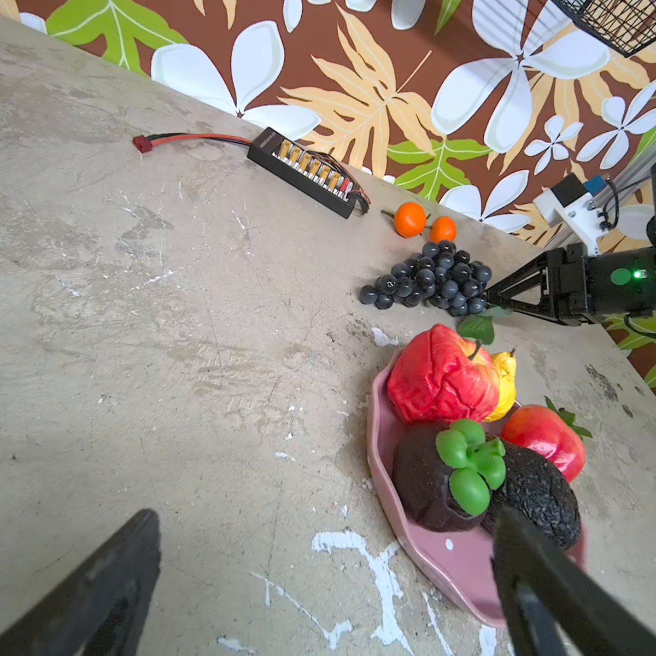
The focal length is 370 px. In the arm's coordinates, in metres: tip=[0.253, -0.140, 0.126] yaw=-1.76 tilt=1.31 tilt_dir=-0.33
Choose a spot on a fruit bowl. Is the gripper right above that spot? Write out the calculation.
Fruit bowl: pixel (451, 556)
Going straight down, the gripper lands at: (208, 618)
Offset right in the picture ≈ 0.144 m
Offset up in the picture ≈ 0.039 m
Picture right, in the arm's axes = (cos(yaw), sin(yaw)) = (cos(-1.76), sin(-1.76)) = (-0.188, -0.982)
Picture up, in the arm's axes = (-sin(yaw), cos(yaw)) = (0.982, -0.188)
Move = offset right × picture right + offset up × picture up = 0.144 × (-0.188, -0.982) + 0.039 × (0.982, -0.188) = (0.011, -0.149) m
Target = tip + move = (0.253, -0.140) + (0.011, -0.149) = (0.264, -0.289) m
Distance to move = √(0.011² + (-0.149)²) = 0.149 m
Lined up (within 0.02 m)? 0.149 ≥ 0.02, so no
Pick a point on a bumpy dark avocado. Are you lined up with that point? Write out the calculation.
Bumpy dark avocado: pixel (535, 490)
Going straight down, the gripper lands at: (208, 618)
Offset right in the picture ≈ 0.173 m
Offset up in the picture ≈ 0.064 m
Picture right, in the arm's axes = (cos(yaw), sin(yaw)) = (cos(-1.76), sin(-1.76)) = (-0.188, -0.982)
Picture up, in the arm's axes = (-sin(yaw), cos(yaw)) = (0.982, -0.188)
Move = offset right × picture right + offset up × picture up = 0.173 × (-0.188, -0.982) + 0.064 × (0.982, -0.188) = (0.030, -0.182) m
Target = tip + move = (0.253, -0.140) + (0.030, -0.182) = (0.283, -0.322) m
Distance to move = √(0.030² + (-0.182)²) = 0.184 m
Lined up (within 0.02 m)? 0.184 ≥ 0.02, so no
